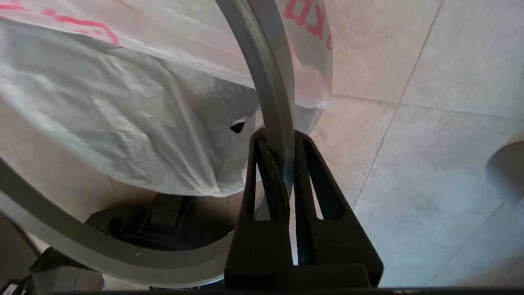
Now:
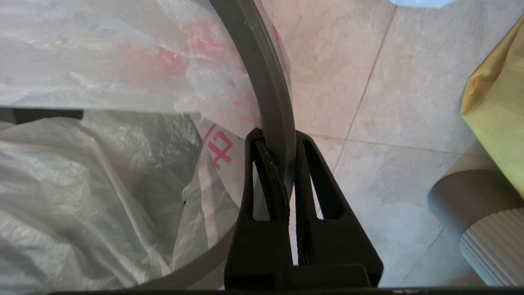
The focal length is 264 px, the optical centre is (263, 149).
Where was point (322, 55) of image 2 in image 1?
[377, 23]
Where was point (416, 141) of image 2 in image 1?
[474, 106]
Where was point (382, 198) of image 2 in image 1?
[434, 164]
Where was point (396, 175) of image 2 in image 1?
[451, 141]
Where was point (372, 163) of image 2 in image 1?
[425, 128]
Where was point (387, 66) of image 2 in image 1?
[443, 30]
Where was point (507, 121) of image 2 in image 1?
out of view
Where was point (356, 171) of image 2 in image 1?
[408, 136]
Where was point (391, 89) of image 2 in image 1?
[448, 54]
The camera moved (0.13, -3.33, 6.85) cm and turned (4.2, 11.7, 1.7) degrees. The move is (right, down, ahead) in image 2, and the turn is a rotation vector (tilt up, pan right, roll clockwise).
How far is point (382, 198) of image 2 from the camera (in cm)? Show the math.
Same point in image 1: (434, 164)
Lens distortion: small
Corrected for the turn = (434, 164) rotated by (-4.2, -11.7, -1.7) degrees = (367, 177)
Shift in y = 177 - 198 = -21 px
Pixels from centre = 177 - 149 = 28 px
Depth = (focal length × move down - pixels from centre × move ahead) / shift = (264 × (-3.33) - 28 × 6.85) / (-21) = (-879.12 - 191.8) / (-21) = -1070.92 / (-21) = 51.0 cm
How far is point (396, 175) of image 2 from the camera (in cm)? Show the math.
Same point in image 1: (451, 141)
Lens distortion: small
Corrected for the turn = (451, 141) rotated by (-4.2, -11.7, -1.7) degrees = (379, 156)
Shift in y = 156 - 175 = -19 px
Pixels from centre = 156 - 149 = 7 px
Depth = (focal length × move down - pixels from centre × move ahead) / shift = (264 × (-3.33) - 7 × 6.85) / (-19) = (-879.12 - 47.95) / (-19) = -927.07 / (-19) = 48.8 cm
